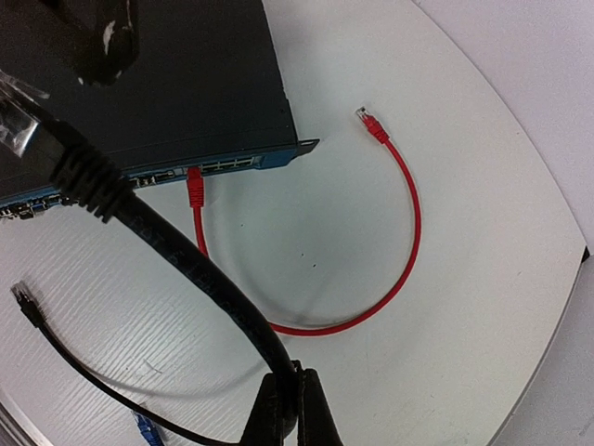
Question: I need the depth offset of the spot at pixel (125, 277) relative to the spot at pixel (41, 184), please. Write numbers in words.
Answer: two inches

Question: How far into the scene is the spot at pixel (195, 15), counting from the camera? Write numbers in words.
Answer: ten inches

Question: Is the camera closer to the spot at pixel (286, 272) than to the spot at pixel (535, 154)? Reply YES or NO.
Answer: YES

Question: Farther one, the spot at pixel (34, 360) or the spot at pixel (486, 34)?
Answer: the spot at pixel (486, 34)

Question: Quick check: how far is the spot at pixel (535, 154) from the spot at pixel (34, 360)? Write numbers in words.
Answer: twenty-seven inches

